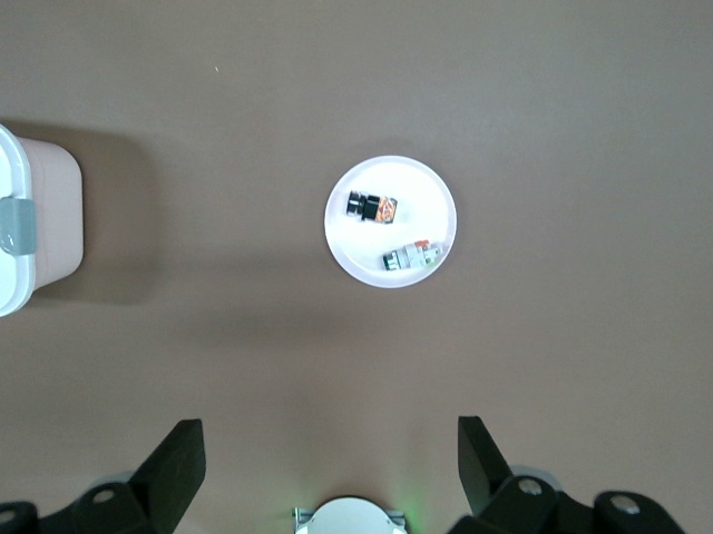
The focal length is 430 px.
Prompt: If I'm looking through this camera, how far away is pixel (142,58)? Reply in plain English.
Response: Estimated at 59.4 cm.

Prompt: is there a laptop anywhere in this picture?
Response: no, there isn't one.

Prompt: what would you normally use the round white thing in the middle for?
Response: it looks like a plate, which is normally used for serving or holding food.

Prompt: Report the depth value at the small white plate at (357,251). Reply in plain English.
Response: 62.9 cm or so.

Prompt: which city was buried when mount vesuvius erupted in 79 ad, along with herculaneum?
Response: it was the roman city of pompeii.

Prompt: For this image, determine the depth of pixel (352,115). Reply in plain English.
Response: Somewhere near 59.7 cm.

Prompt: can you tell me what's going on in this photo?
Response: a gripper's dark fingers are at the bottom edge, above a plain greyish-brown surface with a white plate holding two small batteries and part of a white container with a clip on the left.

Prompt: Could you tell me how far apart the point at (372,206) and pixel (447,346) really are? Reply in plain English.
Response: I'd say 24.2 cm.

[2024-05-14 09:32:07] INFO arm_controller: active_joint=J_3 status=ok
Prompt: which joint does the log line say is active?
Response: the active joint is J_3.

